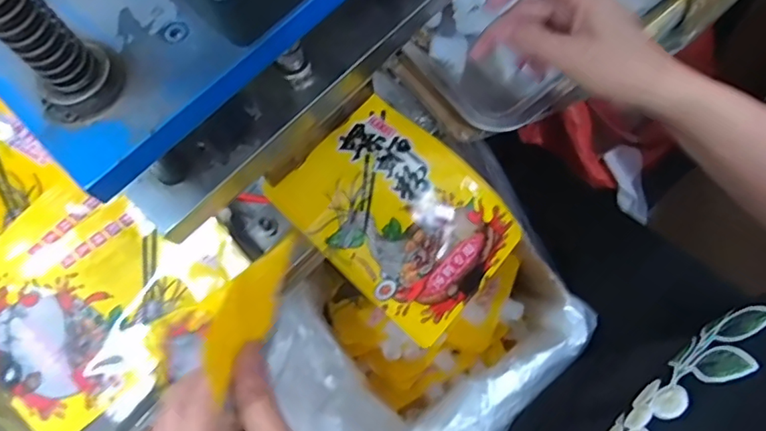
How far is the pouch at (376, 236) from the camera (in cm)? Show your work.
Opposite edges: (321, 141), (474, 294)
True span ≈ 15.9 cm
Span in the image = √((474 - 321)² + (294 - 141)²) = 216 px
Focal length ≈ 540 px
Distance from the camera = focal length · true span / span in the image = 540 · 15.9 / 216 = 39.8 cm
